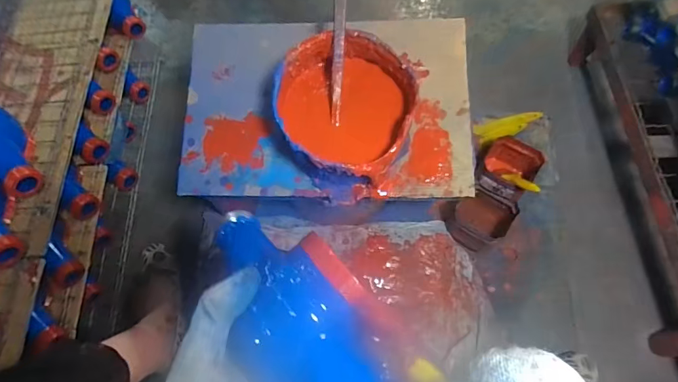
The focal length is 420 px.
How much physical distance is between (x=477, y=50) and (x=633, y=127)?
33.8 centimetres

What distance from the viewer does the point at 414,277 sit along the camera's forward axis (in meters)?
0.700

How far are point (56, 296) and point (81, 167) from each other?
0.206 metres

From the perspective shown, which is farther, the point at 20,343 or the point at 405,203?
the point at 405,203

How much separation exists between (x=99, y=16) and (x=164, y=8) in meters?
0.291

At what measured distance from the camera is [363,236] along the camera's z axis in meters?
0.725

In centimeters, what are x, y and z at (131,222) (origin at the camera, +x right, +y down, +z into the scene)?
(-38.0, 5.8, 76.8)

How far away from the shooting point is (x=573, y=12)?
918mm

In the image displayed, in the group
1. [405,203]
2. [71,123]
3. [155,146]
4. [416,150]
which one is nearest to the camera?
[416,150]

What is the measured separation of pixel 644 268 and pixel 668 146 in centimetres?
20.8

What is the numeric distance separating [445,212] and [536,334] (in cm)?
23.8

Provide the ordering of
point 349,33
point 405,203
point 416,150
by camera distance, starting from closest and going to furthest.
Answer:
point 349,33, point 416,150, point 405,203

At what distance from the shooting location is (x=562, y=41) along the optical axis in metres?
0.897

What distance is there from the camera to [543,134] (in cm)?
80.1

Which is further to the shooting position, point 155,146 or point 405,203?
point 155,146

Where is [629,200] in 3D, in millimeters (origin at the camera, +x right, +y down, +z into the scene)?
(515, 17, 743)

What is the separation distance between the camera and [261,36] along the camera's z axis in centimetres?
57.5

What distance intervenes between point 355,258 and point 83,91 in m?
0.505

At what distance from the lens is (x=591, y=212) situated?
30.29 inches

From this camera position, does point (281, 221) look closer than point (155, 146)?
Yes

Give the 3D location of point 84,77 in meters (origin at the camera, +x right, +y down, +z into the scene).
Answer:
(-0.395, -0.176, 0.651)

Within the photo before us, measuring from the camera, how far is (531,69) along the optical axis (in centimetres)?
87.3

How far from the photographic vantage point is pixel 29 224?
22.67 inches
